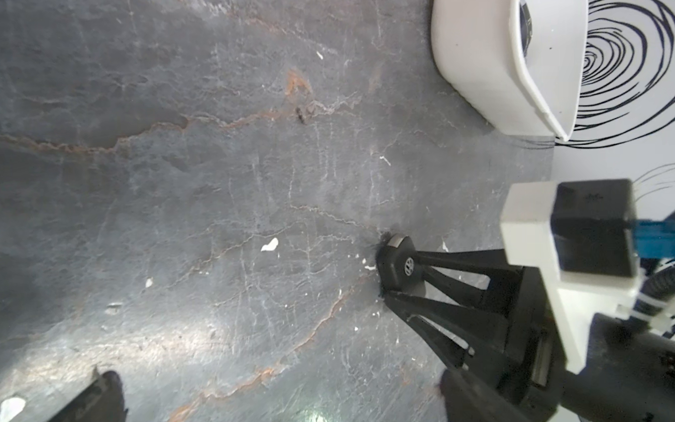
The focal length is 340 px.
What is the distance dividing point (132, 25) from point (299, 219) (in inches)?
4.65

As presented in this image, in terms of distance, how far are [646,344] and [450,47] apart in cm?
20.6

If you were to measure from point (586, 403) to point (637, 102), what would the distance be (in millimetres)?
642

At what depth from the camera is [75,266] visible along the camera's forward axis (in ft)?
0.350

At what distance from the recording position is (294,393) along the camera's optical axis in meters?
0.205

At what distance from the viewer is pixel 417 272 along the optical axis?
0.271 meters

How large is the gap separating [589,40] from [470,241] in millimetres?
552

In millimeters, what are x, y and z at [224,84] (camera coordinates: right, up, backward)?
(-52, 54, -145)

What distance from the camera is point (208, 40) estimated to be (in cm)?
13.6

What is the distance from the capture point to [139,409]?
0.131 m

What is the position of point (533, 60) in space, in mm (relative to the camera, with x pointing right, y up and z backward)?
(230, 172, -445)

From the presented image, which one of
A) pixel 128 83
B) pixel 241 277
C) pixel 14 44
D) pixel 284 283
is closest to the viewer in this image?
pixel 14 44

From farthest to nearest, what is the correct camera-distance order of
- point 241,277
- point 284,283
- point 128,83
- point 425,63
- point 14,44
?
point 425,63 > point 284,283 > point 241,277 > point 128,83 > point 14,44

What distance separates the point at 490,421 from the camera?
0.083m

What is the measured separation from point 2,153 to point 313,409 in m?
0.207

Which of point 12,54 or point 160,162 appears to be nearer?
point 12,54

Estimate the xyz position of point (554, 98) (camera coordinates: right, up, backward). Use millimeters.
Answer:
(242, 123, -429)

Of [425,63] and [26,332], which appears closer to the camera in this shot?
[26,332]

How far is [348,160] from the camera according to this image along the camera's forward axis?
0.220 metres

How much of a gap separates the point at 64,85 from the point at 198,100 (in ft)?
0.163

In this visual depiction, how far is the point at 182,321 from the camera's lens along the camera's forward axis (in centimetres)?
14.1

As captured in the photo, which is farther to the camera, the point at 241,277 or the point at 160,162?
the point at 241,277

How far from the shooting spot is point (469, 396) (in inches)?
3.54
